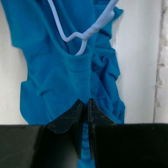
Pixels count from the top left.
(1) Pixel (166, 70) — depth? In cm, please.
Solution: Measured from the camera, pixel (166, 70) is 25.0 centimeters away.
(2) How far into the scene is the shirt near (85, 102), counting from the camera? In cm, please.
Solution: The distance between the camera and the shirt near (85, 102) comes out to 13.2 centimeters.
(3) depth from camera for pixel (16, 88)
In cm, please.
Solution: The z-distance from the camera to pixel (16, 88) is 30.9 centimeters.
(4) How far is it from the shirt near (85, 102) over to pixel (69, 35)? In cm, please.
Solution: distance from the shirt near (85, 102) to pixel (69, 35) is roughly 11.7 centimeters
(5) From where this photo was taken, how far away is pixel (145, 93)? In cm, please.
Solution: Pixel (145, 93) has a depth from the camera of 26.3 centimeters.
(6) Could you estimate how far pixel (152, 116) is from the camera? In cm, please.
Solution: The depth at pixel (152, 116) is 26.8 centimeters.
